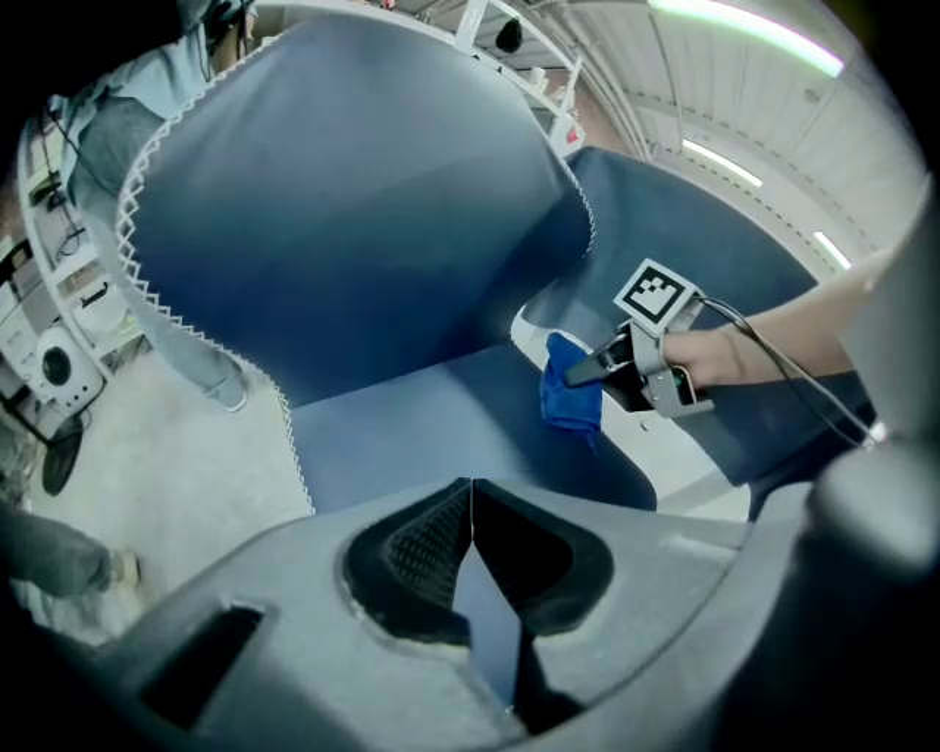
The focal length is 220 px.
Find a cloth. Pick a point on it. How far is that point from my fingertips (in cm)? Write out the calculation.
Where the fingertips would meet: at (484, 475), depth ~ 11.0 cm
Cloth: at (569, 409), depth ~ 28.6 cm
Forward = object depth - fingertip depth = 28.6 - 11.0 = 17.6 cm
Right of the fingertips ~ 12.9 cm
Down from the fingertips ~ -0.5 cm
Straight-line distance = sqrt(forward**2 + right**2 + down**2) = sqrt(17.6**2 + 12.9**2 + (-0.5)**2) = 21.8 cm
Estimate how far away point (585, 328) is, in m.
0.367
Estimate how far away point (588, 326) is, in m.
0.361
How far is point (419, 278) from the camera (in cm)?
21.1
